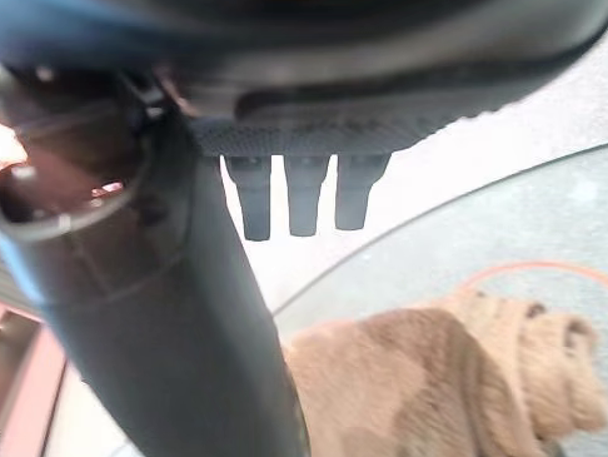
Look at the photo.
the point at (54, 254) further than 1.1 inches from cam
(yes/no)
yes
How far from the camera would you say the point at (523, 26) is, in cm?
5.3 centimeters
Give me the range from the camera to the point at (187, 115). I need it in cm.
6.0 centimeters
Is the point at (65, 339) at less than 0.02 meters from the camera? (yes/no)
no
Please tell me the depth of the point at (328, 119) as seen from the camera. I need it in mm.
63 millimeters
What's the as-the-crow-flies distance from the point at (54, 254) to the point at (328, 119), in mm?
46 millimeters
